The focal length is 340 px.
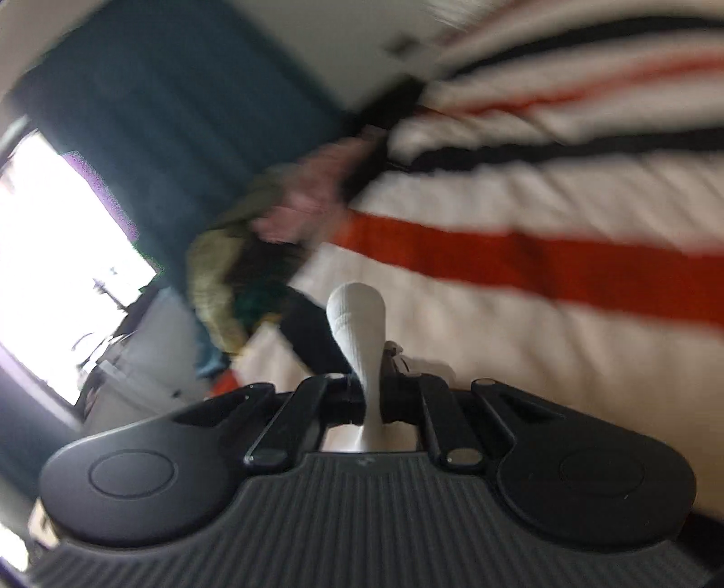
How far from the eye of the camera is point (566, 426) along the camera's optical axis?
0.198 ft

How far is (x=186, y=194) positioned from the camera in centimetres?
145.7

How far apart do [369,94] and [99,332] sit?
190.9 centimetres

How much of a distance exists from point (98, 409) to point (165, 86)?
70.60 inches

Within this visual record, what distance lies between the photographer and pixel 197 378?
153.0cm

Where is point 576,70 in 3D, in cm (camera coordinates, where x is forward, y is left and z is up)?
(45.1, -39.0, 39.8)

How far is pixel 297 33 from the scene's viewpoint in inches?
56.26

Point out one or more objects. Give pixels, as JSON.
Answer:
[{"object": "white garment", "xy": [355, 312]}]

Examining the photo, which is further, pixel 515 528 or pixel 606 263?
pixel 606 263

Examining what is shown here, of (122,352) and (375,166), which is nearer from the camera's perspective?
(375,166)

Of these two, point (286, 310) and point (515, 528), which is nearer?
point (515, 528)

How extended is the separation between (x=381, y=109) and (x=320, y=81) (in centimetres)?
51.2

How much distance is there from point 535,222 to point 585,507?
35.0 cm

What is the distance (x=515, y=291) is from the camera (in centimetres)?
30.1

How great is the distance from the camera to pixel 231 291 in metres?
1.266

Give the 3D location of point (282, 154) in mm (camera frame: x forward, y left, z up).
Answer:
(1692, 470, 689)

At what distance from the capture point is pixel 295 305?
2.012 feet

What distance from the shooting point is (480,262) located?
1.197 ft
